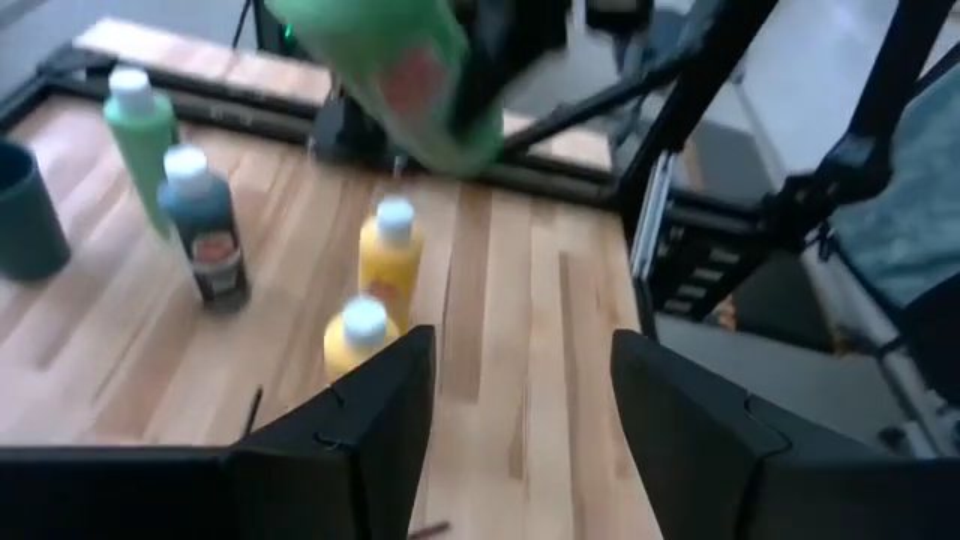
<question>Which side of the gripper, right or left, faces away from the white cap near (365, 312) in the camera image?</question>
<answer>Right</answer>
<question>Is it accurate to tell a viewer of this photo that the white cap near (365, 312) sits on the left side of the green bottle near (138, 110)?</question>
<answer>No</answer>
